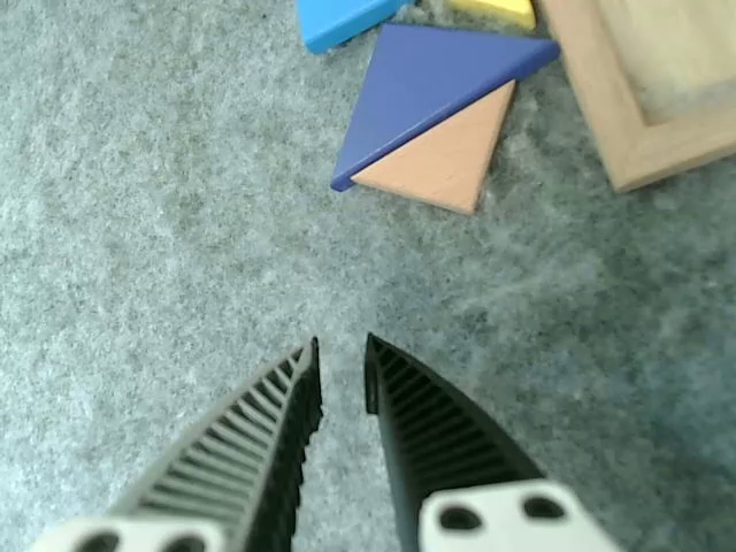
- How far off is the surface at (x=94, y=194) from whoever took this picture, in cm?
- Looks like 20.1 cm.
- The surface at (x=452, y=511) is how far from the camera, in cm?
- Estimated at 7.2 cm.
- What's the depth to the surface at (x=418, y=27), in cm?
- Maybe 13.9 cm.
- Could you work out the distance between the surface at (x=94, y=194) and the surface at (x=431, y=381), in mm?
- Around 161 mm, point to point.
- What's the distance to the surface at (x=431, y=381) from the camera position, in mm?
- Roughly 104 mm.
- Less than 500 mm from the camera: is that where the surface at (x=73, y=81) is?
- yes
